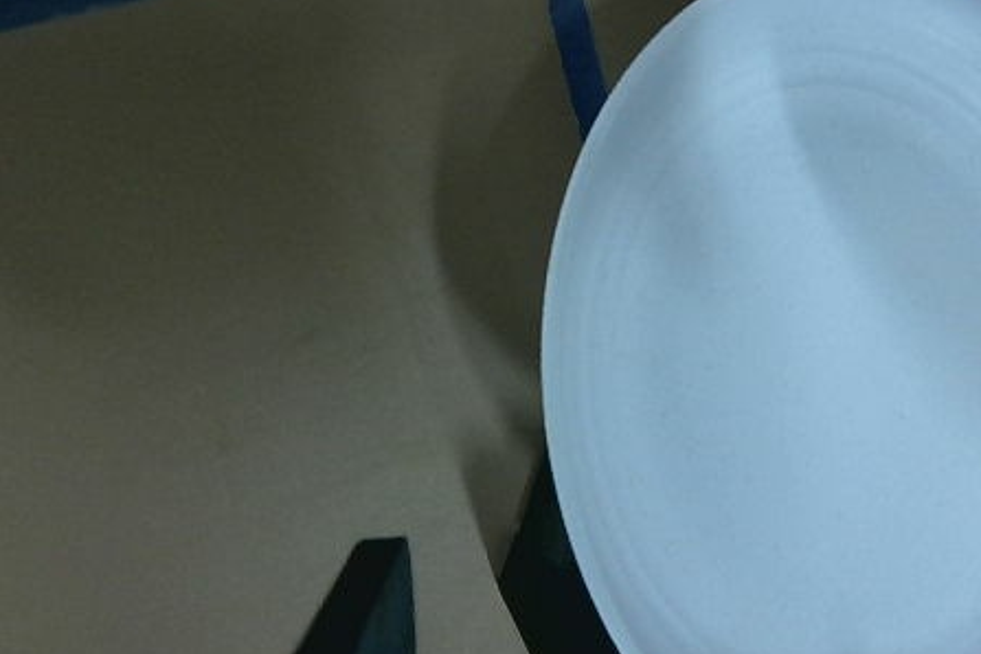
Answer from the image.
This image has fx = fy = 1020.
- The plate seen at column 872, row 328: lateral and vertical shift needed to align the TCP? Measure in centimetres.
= right: 5.1, then up: 1.0
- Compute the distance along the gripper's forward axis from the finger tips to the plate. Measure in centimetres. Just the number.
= 11.2
